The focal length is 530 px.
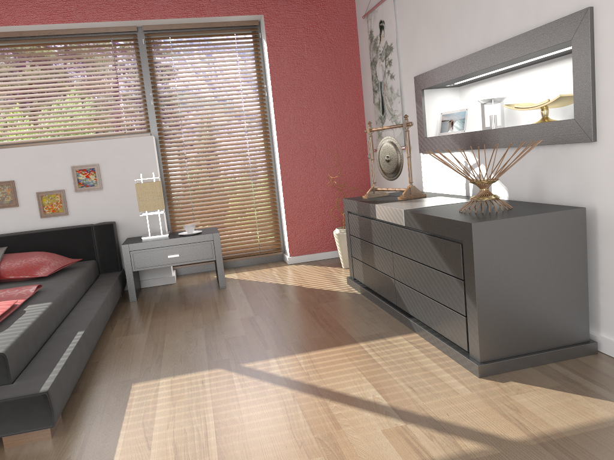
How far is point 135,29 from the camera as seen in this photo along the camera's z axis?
170 inches

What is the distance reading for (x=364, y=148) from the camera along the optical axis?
4691 mm

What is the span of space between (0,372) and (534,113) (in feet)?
9.01

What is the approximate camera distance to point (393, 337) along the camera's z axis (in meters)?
2.60

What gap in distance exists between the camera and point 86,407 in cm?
216

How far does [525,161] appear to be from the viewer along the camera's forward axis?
8.35 feet

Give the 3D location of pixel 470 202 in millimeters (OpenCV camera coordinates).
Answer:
(720, -123, 2344)

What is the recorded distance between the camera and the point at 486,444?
1616mm

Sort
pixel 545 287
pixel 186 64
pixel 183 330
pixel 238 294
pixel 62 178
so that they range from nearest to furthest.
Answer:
1. pixel 545 287
2. pixel 183 330
3. pixel 238 294
4. pixel 62 178
5. pixel 186 64

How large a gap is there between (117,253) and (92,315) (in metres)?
1.26

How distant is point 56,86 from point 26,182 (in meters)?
0.86

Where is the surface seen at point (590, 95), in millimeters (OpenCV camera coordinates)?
(1101, -523, 2067)

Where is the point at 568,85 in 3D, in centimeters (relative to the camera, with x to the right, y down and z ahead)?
(125, -70, 255)

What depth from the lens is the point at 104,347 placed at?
291cm

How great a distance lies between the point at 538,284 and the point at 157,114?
3.43 m

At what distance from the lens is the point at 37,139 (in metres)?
4.27

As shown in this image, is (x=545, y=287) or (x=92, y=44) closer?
(x=545, y=287)

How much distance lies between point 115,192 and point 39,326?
6.33 feet

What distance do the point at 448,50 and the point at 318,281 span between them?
1.79 m

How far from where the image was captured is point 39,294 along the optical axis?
2939 millimetres

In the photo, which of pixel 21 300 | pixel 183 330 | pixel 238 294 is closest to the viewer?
pixel 21 300

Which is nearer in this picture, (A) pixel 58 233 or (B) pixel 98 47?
(A) pixel 58 233
